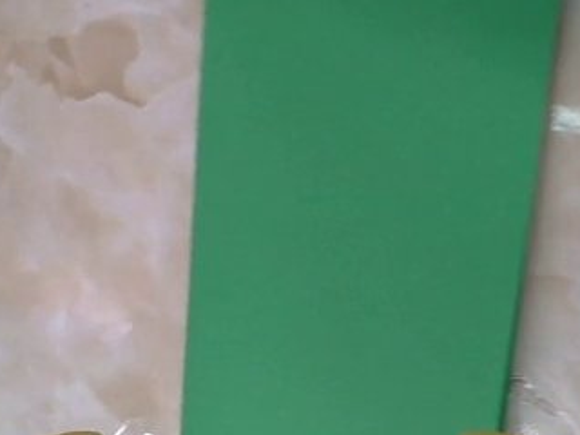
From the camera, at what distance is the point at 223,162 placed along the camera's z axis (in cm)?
21.1

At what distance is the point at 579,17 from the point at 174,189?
124 mm

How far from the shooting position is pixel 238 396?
8.71 inches

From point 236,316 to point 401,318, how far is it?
53 millimetres

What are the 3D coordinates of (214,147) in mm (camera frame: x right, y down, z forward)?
(-22, -21, 212)

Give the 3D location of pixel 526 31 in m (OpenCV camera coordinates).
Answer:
(0.055, -0.043, 0.165)

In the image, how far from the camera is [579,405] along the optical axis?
0.565 ft

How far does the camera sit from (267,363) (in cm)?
21.4

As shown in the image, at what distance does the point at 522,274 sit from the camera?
174 millimetres

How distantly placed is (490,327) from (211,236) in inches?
3.37

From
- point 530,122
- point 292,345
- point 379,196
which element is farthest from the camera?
point 292,345

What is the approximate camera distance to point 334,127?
0.631ft

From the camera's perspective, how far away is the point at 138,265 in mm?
233

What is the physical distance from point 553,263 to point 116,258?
0.452 ft

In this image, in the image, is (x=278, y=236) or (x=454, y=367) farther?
(x=278, y=236)

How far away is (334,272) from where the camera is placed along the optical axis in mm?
199

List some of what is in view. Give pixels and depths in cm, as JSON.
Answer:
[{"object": "paper", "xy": [376, 153], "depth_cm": 18.8}]

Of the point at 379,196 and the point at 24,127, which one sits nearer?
the point at 379,196
